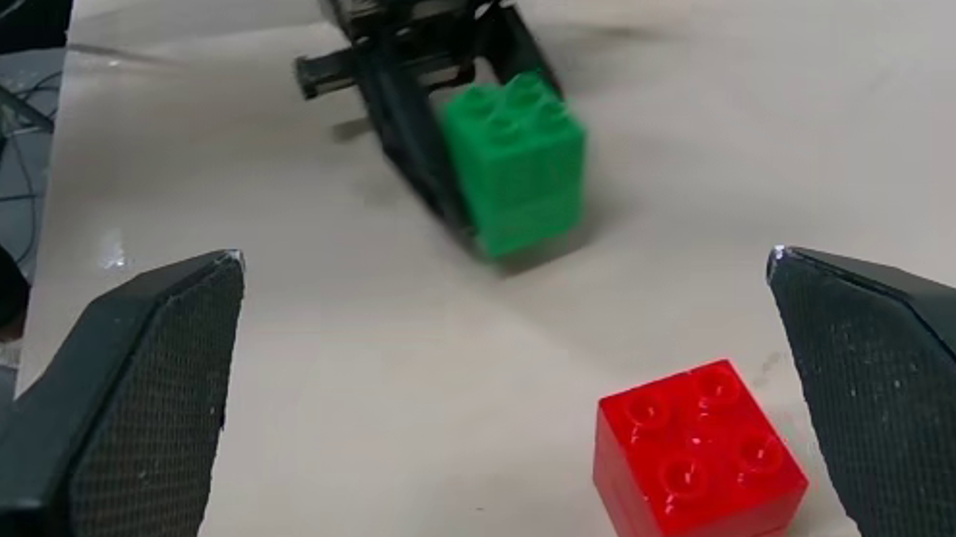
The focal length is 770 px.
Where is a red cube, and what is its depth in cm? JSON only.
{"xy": [696, 470], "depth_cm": 15.5}
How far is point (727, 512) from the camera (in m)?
0.150
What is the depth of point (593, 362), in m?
0.213
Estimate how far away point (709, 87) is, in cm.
28.7
